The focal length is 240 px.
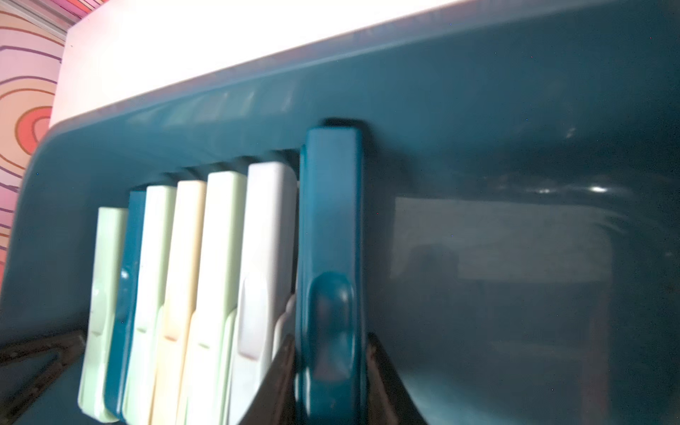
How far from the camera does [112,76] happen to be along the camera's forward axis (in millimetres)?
297

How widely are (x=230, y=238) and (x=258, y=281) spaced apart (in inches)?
1.05

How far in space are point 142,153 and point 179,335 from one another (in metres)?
0.097

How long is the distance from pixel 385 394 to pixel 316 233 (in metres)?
0.046

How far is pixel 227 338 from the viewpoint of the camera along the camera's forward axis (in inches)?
4.69

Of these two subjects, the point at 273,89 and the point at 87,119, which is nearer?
the point at 273,89

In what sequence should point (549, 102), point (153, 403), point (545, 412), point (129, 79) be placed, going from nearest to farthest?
point (549, 102)
point (545, 412)
point (153, 403)
point (129, 79)

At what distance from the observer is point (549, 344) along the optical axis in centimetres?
9.4

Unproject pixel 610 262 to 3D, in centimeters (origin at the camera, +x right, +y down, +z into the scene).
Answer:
(10.3, 1.7, 8.8)

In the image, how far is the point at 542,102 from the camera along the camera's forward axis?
0.063m

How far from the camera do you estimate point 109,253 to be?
0.160 m

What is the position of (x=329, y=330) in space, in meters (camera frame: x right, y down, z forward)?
(0.000, 0.035, 0.075)

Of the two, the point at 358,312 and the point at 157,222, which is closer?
the point at 358,312

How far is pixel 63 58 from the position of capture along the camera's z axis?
1.279ft

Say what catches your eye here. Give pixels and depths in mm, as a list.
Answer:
- teal-blue pruning pliers (332,220): 79 mm

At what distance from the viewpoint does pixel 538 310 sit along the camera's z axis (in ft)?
0.316

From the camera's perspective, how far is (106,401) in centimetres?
15.1

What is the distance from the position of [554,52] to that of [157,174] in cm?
19.9
